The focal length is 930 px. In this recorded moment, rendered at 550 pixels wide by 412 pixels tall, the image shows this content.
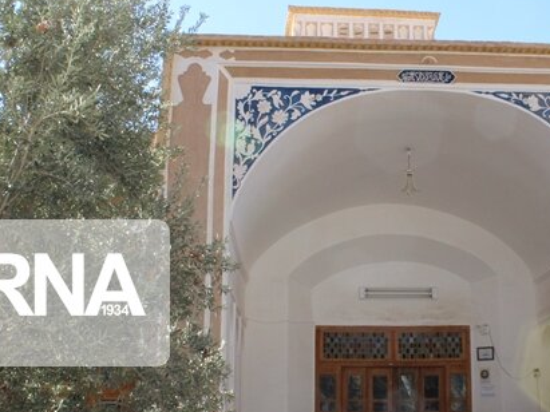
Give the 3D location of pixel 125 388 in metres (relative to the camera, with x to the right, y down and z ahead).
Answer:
(-0.71, 0.87, 4.50)

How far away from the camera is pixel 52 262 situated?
434cm

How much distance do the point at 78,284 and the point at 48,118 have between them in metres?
0.77

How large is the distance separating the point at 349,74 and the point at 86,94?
235 inches

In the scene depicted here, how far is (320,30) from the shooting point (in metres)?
14.3

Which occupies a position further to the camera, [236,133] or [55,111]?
[236,133]

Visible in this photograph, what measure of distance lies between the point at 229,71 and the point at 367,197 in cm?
427

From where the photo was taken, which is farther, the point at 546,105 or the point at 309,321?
the point at 309,321

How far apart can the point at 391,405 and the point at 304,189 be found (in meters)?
3.90

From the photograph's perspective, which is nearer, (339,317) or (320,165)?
(320,165)

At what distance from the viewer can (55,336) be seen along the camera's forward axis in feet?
13.8

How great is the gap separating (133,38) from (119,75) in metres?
0.34

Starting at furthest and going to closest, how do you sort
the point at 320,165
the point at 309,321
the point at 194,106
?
the point at 309,321 > the point at 320,165 > the point at 194,106

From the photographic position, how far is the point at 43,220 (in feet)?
14.8

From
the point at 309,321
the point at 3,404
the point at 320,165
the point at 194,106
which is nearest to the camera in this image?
the point at 3,404

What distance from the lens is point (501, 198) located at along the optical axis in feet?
41.4

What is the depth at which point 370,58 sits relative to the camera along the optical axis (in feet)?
33.5

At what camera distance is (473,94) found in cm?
1015

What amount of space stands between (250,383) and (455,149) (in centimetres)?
463

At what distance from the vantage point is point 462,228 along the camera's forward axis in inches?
560

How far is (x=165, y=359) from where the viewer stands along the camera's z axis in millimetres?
4514

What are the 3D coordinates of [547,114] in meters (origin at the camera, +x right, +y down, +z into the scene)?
(3.05, -1.03, 10.18)

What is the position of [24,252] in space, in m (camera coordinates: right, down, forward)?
(-1.13, 0.21, 4.33)
